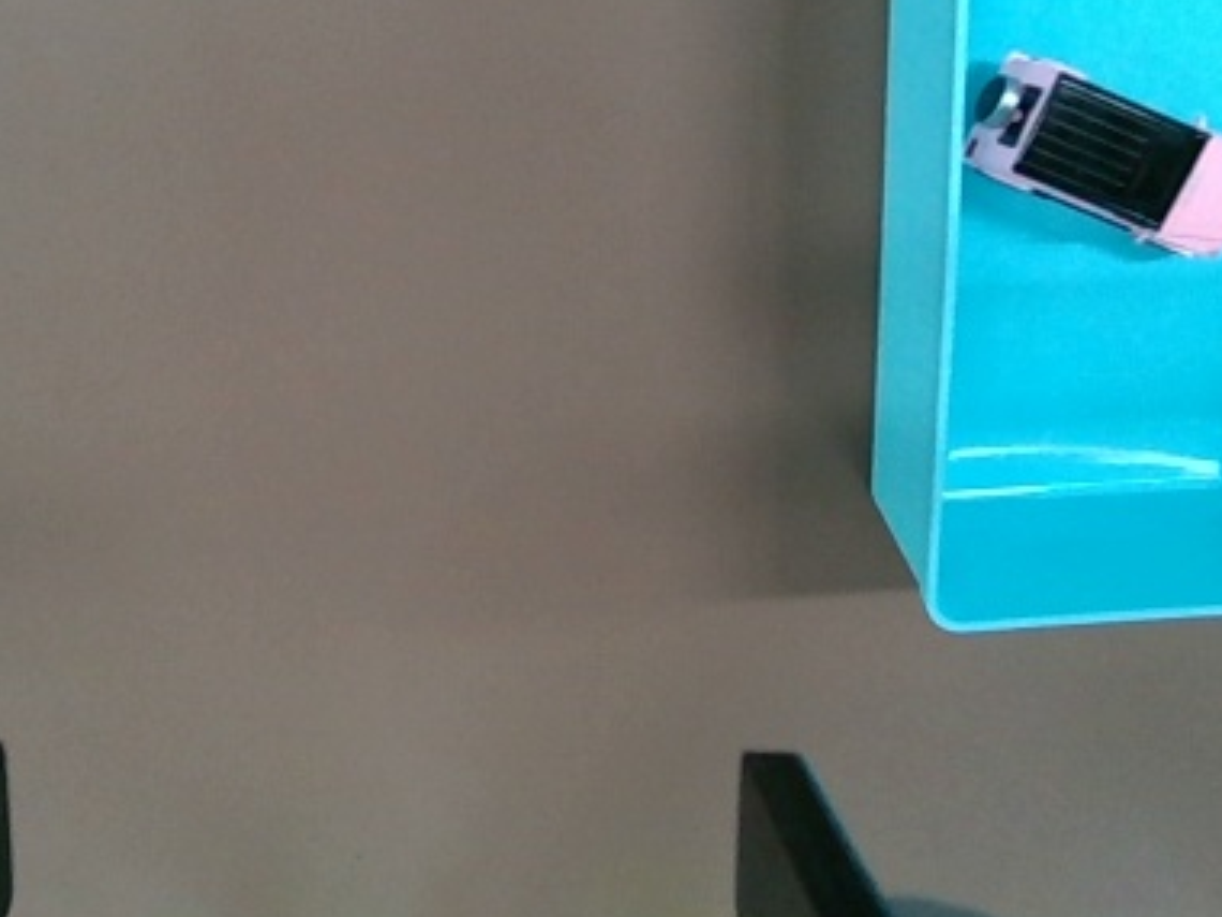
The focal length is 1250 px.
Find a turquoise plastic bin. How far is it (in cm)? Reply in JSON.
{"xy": [1127, 429], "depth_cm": 58.3}
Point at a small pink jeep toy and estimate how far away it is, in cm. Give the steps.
Location: (1178, 185)
Edges: (1093, 213), (1137, 106)
Apparent size = sqrt((1137 - 1093)**2 + (213 - 106)**2) = 116 px
True size ~ 4.6 cm
Distance = focal length * true size / apparent size = 1250 * 4.6 / 116 = 49.6 cm
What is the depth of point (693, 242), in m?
0.553
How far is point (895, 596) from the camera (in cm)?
60.3
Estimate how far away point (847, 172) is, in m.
0.546
